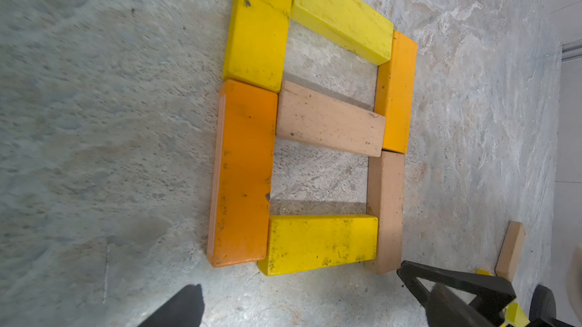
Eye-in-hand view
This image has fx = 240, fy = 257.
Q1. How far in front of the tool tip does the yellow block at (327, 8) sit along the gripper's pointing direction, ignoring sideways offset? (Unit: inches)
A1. Roughly 4.4 in.

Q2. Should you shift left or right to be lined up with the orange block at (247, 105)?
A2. Left.

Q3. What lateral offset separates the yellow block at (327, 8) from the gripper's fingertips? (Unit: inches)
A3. Right by 0.3 in.

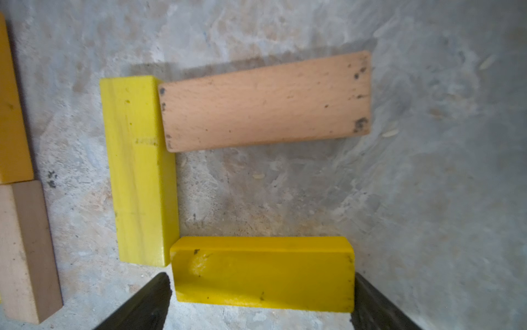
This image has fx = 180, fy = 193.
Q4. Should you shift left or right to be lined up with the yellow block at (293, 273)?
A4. Right.

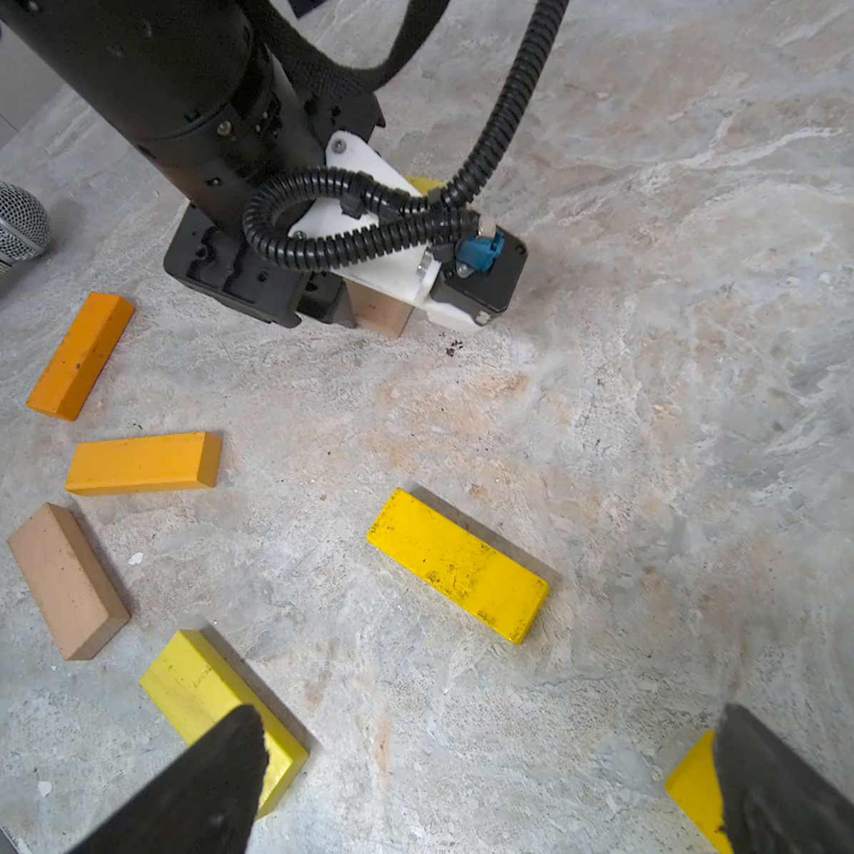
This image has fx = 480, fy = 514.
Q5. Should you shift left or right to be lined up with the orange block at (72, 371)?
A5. Left.

